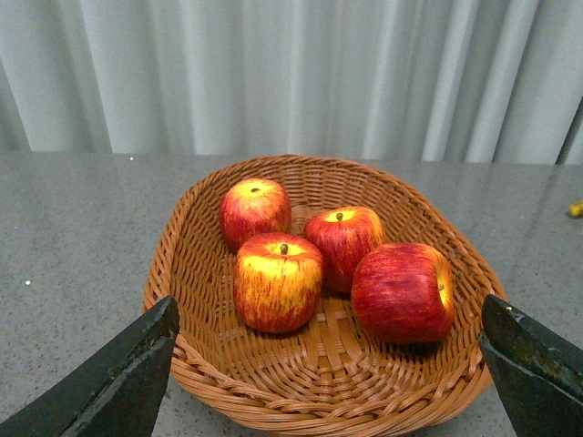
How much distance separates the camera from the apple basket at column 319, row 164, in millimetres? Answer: 447 mm.
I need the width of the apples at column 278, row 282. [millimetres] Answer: 62 mm.
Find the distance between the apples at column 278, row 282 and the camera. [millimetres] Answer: 244 mm.
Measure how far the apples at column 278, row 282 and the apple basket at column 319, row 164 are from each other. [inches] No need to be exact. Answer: 9 in.
